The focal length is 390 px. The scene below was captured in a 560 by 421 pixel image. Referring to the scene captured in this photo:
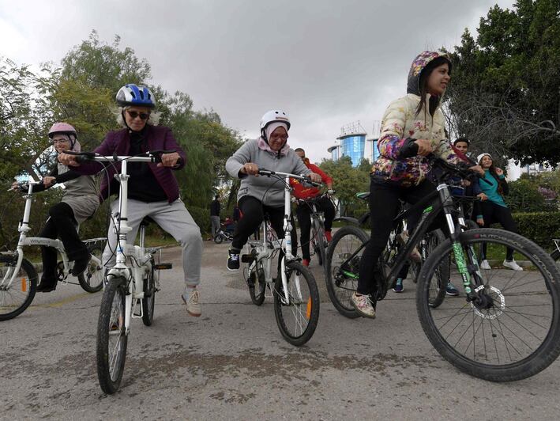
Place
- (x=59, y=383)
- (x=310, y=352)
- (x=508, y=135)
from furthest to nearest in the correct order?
1. (x=508, y=135)
2. (x=310, y=352)
3. (x=59, y=383)

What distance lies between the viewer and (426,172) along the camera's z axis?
2.99m

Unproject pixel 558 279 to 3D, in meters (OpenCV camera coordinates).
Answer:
(1.43, 0.36, 2.03)

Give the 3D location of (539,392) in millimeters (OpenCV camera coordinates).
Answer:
(1338, 938, 2029)

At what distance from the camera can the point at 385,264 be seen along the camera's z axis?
320cm

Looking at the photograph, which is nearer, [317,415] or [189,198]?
[317,415]

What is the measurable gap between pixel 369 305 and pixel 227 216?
81.8 feet

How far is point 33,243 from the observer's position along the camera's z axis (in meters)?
4.01

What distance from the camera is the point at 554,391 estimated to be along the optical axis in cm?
204

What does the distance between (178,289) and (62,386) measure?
2.99 meters

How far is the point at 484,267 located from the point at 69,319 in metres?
3.58

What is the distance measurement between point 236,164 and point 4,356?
2.28 metres

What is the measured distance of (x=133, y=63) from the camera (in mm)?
21209

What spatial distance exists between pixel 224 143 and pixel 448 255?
35.5 m

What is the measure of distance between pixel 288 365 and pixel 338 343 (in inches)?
21.5

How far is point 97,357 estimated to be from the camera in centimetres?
196

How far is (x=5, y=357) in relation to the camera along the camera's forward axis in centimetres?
274

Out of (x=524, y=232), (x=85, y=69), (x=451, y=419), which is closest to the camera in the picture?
(x=451, y=419)

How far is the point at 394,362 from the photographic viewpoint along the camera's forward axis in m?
2.50

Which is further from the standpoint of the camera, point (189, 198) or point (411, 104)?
point (189, 198)

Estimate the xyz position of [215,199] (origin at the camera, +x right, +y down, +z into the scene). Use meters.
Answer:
(-2.91, -0.48, 17.57)

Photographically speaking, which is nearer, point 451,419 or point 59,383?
point 451,419

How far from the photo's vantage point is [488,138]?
14.9 m
